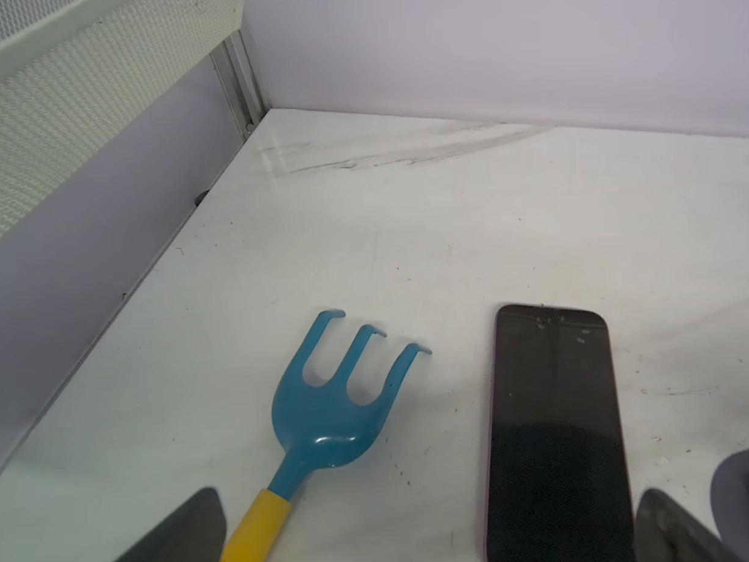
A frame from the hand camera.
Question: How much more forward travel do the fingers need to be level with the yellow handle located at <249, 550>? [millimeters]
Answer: The remaining forward travel before the fingers are even with the yellow handle located at <249, 550> is 50 mm.

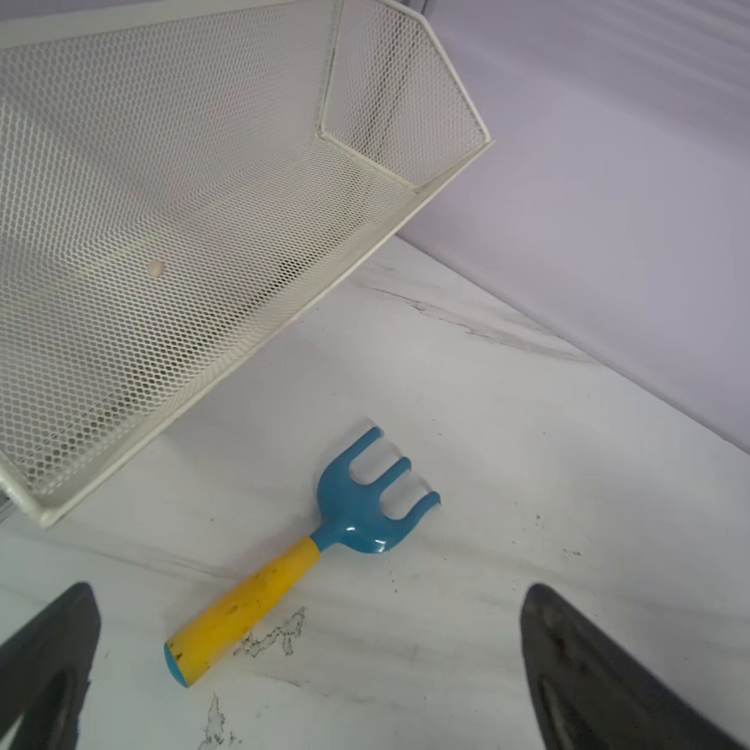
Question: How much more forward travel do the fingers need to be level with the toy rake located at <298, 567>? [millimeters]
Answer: The remaining forward travel before the fingers are even with the toy rake located at <298, 567> is 121 mm.

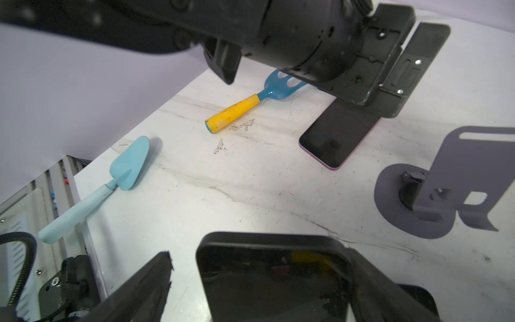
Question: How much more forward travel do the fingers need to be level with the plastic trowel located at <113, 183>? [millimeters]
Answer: The remaining forward travel before the fingers are even with the plastic trowel located at <113, 183> is 190 mm.

